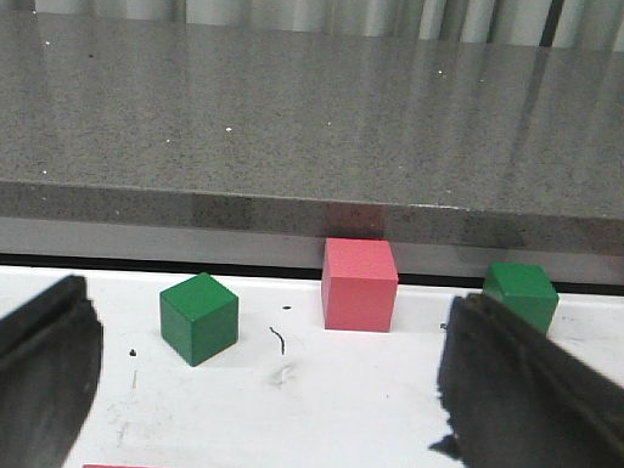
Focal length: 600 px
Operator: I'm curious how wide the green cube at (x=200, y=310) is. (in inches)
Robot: I'd estimate 3 in.
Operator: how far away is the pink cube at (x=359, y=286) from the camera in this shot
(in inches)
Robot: Maybe 21 in.
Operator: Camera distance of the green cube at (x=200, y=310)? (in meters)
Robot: Its depth is about 0.49 m.
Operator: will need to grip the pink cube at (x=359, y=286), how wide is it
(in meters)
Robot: 0.07 m or so.
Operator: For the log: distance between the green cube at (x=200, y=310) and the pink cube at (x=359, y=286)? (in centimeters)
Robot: The distance is about 14 cm.
